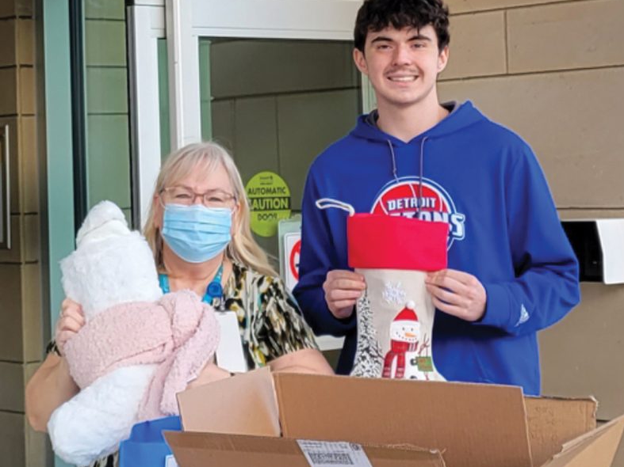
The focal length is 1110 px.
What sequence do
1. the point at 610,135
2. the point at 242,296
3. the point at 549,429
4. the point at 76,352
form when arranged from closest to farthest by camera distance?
the point at 549,429 < the point at 76,352 < the point at 242,296 < the point at 610,135

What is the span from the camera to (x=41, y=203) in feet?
15.3

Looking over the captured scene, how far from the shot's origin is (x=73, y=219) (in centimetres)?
440

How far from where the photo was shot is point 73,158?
427 cm

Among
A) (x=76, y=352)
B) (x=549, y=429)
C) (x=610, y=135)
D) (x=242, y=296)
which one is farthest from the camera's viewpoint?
(x=610, y=135)

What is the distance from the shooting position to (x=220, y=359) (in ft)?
6.41

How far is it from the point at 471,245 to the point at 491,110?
5.22ft

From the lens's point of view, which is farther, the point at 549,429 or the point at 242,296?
the point at 242,296

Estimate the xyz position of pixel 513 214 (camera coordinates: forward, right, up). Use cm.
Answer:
(218, 40, 4)

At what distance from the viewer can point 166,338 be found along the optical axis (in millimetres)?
1738

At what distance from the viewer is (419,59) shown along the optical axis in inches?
85.6

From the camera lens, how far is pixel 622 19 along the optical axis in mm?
3388

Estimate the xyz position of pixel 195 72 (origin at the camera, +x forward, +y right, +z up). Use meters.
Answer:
(3.33, -0.35, 0.48)

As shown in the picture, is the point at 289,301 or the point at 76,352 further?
the point at 289,301

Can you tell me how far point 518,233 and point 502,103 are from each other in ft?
5.05

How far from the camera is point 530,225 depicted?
7.08 ft

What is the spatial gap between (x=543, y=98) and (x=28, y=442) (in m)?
2.63

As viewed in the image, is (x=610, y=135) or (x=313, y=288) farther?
(x=610, y=135)

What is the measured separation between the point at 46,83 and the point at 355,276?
2.82 meters

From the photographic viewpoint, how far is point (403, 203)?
2.24 m

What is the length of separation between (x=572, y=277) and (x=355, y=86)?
1.70 m

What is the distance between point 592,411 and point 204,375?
0.65 meters

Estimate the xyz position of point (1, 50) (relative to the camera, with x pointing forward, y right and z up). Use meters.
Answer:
(4.74, -1.32, 0.78)
